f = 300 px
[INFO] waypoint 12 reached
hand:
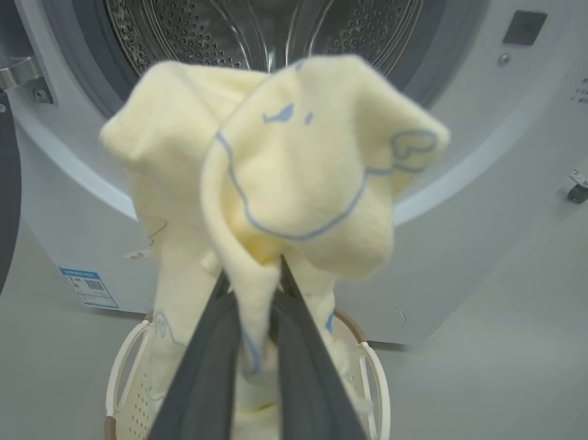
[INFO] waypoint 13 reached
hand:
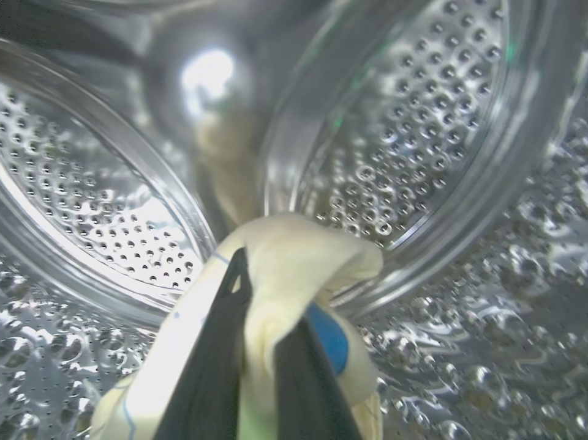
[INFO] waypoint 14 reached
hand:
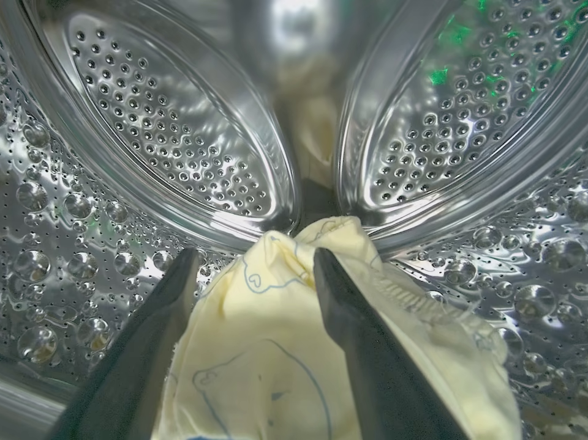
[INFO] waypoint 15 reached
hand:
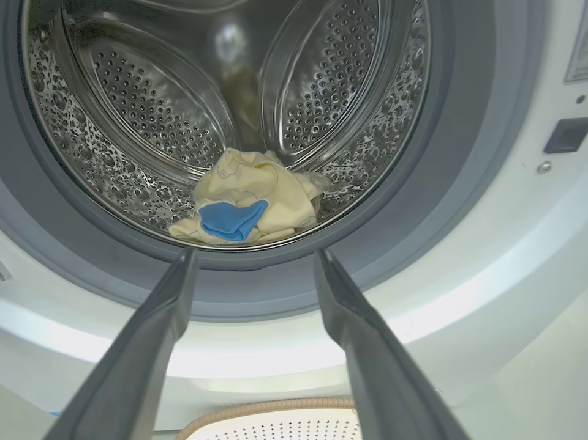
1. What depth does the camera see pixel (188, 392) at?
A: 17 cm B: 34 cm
B
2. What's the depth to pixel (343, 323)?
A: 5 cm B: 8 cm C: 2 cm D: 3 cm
B
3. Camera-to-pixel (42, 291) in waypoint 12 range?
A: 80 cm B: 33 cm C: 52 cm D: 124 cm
C
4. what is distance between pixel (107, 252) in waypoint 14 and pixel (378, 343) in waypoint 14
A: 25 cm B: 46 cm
A
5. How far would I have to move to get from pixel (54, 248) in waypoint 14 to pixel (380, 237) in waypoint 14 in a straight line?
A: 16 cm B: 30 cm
B
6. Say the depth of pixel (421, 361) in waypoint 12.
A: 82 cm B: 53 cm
B
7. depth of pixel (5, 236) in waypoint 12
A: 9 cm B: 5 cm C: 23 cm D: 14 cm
C
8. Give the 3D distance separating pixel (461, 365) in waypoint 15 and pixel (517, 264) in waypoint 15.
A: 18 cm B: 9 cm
A
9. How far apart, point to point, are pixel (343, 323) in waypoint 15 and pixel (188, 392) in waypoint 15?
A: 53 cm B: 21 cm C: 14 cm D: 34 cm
D
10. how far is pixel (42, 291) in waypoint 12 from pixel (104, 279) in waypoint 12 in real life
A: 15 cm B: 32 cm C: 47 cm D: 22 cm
D
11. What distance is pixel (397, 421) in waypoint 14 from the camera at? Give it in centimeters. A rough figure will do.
6 cm.
